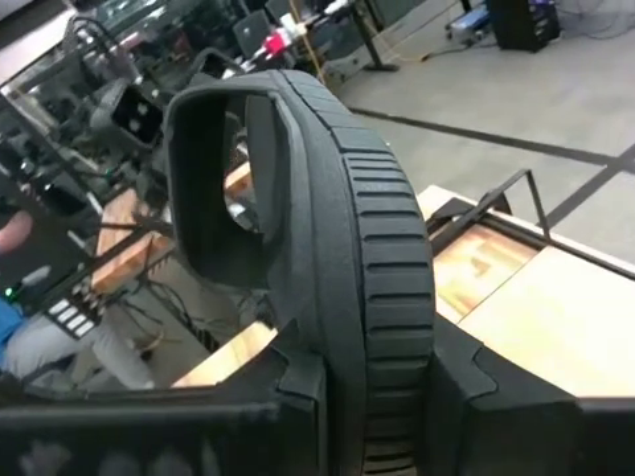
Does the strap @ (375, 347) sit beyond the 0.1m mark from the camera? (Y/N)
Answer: N
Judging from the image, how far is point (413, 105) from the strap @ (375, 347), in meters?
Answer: I get 3.877m.
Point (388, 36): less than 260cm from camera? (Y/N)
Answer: N
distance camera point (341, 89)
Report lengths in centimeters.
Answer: Approximately 512.9cm.
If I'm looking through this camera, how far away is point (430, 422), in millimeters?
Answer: 75mm, roughly.
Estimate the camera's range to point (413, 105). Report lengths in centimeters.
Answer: Somewhere near 368.0cm.
